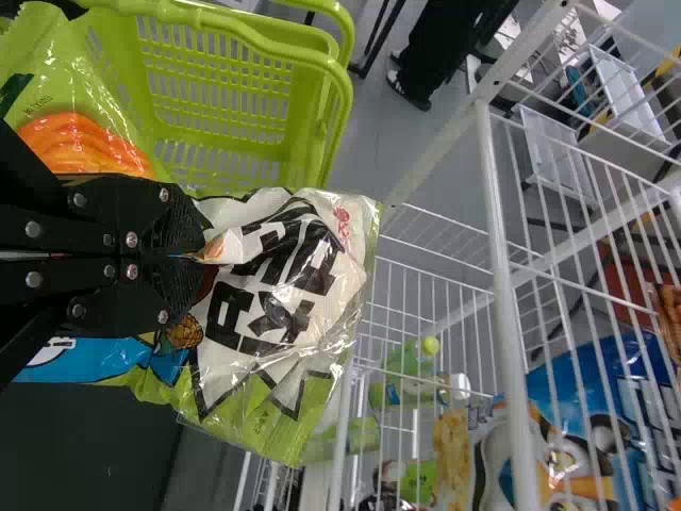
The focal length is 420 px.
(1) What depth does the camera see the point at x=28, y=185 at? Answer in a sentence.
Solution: Looking through the camera, the point at x=28, y=185 is about 10.1 cm away.
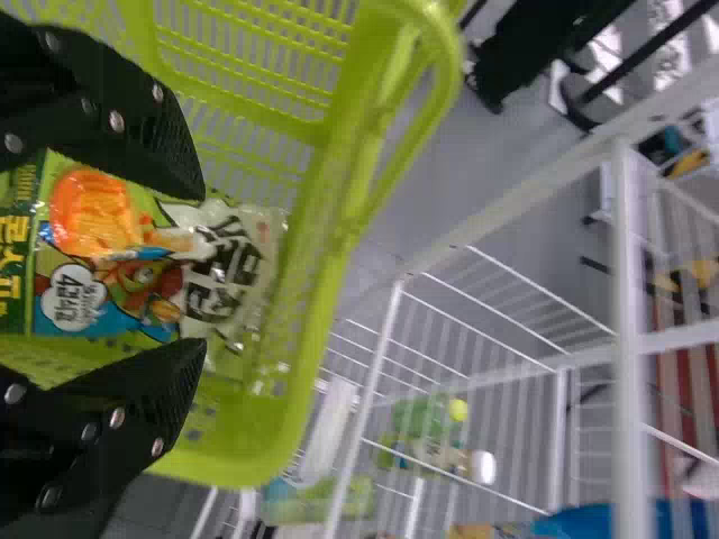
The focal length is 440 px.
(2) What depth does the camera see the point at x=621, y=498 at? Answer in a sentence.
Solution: Looking through the camera, the point at x=621, y=498 is about 17.2 cm away.
